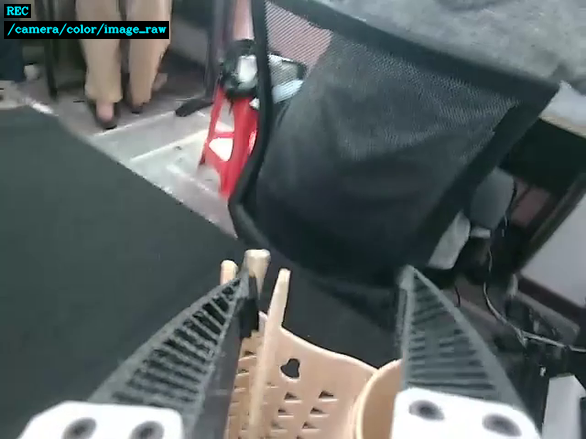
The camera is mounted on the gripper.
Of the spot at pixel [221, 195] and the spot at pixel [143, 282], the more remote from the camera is the spot at pixel [221, 195].
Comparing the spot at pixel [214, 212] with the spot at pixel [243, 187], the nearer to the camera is the spot at pixel [243, 187].
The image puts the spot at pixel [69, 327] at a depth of 13.3 in.
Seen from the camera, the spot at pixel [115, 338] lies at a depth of 13.4 in.
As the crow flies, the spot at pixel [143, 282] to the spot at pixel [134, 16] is 63.2 in.
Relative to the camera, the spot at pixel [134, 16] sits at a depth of 65.4 in.
